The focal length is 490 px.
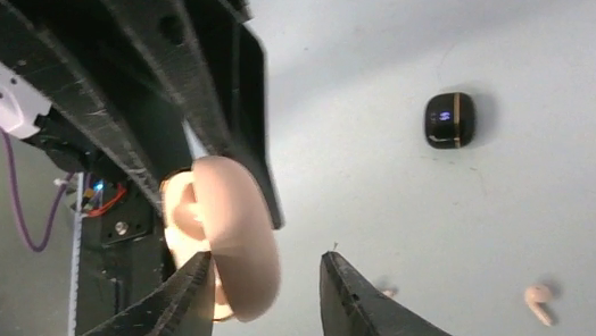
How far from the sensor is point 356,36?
0.550 metres

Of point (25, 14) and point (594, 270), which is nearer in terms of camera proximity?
point (25, 14)

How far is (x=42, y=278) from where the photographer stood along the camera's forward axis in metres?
0.575

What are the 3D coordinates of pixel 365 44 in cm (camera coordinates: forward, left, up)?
(54.2, -7.2, 13.2)

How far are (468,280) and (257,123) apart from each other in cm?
28.9

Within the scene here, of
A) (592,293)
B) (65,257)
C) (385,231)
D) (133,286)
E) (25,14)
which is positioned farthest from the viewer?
(65,257)

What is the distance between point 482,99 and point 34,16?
0.409 m

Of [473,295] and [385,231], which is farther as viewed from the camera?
[385,231]

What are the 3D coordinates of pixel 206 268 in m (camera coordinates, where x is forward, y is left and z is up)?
(0.125, 0.024, -0.026)

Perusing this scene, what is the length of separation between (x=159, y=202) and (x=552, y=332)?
0.329 meters

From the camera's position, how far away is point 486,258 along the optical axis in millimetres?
407

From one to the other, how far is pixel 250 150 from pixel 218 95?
23mm

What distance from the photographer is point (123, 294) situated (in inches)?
20.41

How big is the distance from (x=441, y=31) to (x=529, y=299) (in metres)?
0.277

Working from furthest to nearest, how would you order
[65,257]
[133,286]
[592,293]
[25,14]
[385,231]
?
[65,257] → [133,286] → [385,231] → [592,293] → [25,14]

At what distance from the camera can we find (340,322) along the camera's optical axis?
0.339 feet

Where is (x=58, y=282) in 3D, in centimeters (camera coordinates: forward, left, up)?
(56.3, 28.9, -13.7)

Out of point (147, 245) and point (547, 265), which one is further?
point (147, 245)

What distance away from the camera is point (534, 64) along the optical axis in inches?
18.27

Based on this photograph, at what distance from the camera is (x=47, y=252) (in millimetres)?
590

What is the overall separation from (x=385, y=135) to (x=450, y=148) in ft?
0.219

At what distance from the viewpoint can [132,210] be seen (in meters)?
0.553

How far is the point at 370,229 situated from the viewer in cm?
45.2
